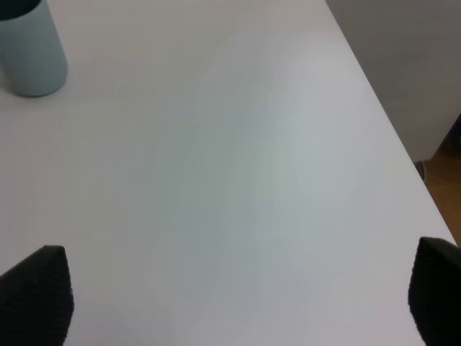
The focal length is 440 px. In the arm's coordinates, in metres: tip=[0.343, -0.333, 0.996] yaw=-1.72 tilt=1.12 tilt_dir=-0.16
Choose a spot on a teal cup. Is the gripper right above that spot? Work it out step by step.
Teal cup: at (32, 51)
Going straight down, the gripper lands: below the image
Offset right in the image ≈ -0.177 m
Offset up in the image ≈ 0.310 m
Image right, in the arm's axes = (cos(yaw), sin(yaw)) = (cos(-1.72), sin(-1.72)) = (-0.149, -0.989)
Image up, in the arm's axes = (-sin(yaw), cos(yaw)) = (0.989, -0.149)
Move = offset right × image right + offset up × image up = -0.177 × (-0.149, -0.989) + 0.310 × (0.989, -0.149) = (0.333, 0.129) m
Goal = tip + move = (0.343, -0.333) + (0.333, 0.129) = (0.676, -0.204) m
Distance to move = √(0.333² + 0.129²) = 0.357 m
Lined up (within 0.02 m)? 0.357 ≥ 0.02, so no
